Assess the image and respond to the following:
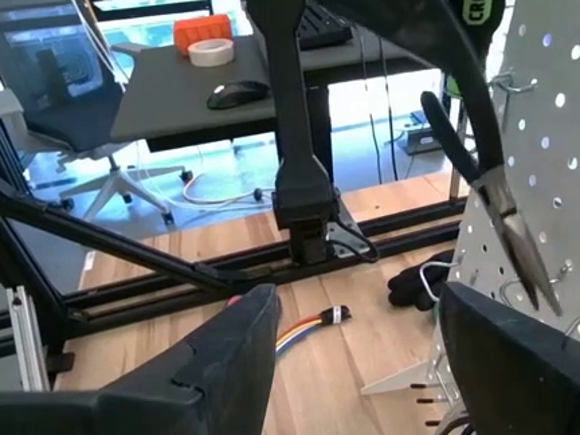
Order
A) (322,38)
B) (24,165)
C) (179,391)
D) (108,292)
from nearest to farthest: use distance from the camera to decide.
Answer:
(179,391)
(108,292)
(322,38)
(24,165)

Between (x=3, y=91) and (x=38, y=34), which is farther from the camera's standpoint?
(x=38, y=34)

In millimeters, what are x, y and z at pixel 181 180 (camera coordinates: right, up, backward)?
(-589, 202, -2441)

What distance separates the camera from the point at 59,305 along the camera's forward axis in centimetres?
57.5

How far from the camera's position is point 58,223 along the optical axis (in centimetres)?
50.5

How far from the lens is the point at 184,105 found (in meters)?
0.923

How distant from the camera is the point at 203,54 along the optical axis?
1.080 meters

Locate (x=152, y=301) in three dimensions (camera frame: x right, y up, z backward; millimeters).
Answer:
(-191, -118, -618)

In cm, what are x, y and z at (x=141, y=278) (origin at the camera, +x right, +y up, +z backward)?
(-21.7, -9.1, -65.4)

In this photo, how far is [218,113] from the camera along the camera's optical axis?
0.869 meters

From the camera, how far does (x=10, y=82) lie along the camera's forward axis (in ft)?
6.920

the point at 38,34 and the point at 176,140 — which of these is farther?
the point at 38,34

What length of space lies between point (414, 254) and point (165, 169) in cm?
206.8

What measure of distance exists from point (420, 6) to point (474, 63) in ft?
0.114

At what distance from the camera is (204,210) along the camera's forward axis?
217.5 cm

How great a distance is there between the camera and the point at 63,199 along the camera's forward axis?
7.730ft

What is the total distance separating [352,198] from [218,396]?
732mm

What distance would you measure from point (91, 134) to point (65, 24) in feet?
2.220

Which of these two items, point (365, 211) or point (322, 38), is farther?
point (322, 38)

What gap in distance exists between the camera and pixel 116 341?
588 millimetres

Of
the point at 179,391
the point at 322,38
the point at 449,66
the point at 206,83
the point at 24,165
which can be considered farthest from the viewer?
the point at 24,165

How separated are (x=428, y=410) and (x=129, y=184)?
2023mm

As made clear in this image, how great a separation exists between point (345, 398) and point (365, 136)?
7.175ft
